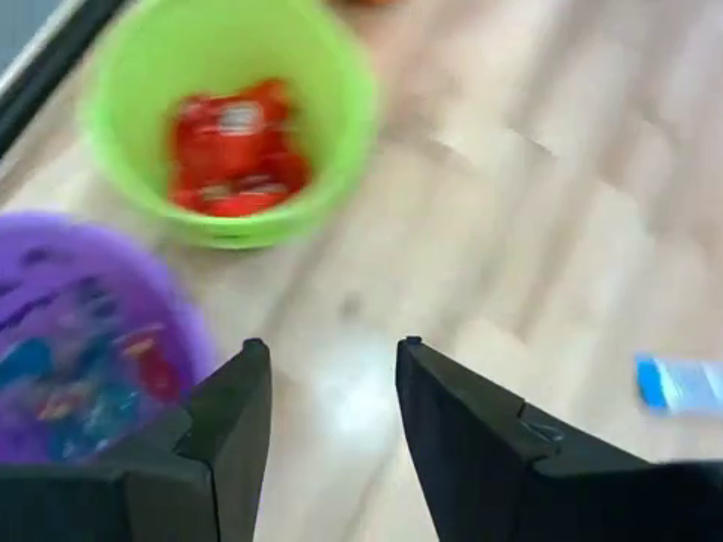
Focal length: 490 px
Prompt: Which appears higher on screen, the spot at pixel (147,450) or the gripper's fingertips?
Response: the gripper's fingertips

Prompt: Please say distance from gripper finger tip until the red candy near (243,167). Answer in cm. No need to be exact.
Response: 23 cm

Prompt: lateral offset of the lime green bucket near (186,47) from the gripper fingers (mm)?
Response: 77 mm left

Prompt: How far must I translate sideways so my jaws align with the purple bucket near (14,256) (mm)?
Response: 152 mm left

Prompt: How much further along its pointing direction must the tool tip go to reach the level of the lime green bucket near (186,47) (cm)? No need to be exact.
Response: 24 cm

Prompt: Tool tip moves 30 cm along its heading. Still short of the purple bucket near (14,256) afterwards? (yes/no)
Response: no

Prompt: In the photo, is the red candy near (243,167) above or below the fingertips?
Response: above

